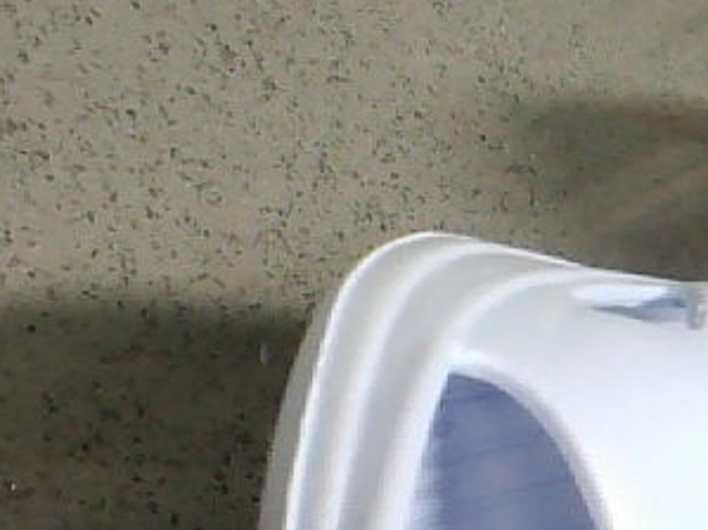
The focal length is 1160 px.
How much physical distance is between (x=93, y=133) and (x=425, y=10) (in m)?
0.160

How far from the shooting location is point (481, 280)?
0.170m

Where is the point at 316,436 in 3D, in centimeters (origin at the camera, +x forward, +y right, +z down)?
(13.1, -0.4, 1.9)

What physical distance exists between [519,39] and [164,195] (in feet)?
0.647

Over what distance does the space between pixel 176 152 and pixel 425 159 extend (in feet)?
0.326

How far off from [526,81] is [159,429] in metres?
0.228

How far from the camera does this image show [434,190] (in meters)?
0.366

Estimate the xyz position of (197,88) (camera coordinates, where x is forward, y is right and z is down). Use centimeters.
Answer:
(31.0, -4.1, -4.7)

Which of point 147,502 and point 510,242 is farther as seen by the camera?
point 510,242

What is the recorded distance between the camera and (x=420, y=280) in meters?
0.164

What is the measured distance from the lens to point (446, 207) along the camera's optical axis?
0.366 meters

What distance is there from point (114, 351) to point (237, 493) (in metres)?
0.043

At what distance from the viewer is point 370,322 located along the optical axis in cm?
15.1

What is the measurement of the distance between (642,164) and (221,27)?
0.208 meters

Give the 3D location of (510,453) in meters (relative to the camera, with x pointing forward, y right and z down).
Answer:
(0.175, 0.023, 0.028)

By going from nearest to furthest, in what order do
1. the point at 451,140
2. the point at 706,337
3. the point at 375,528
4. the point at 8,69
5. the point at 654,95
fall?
the point at 375,528 < the point at 706,337 < the point at 8,69 < the point at 451,140 < the point at 654,95

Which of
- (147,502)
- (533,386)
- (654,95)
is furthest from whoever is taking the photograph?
(654,95)

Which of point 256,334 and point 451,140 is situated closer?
point 256,334

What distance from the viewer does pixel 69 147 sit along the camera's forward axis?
0.273 m

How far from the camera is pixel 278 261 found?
305mm

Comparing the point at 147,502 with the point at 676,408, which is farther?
the point at 147,502

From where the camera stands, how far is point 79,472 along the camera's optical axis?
0.787ft

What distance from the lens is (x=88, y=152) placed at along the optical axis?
0.276 metres
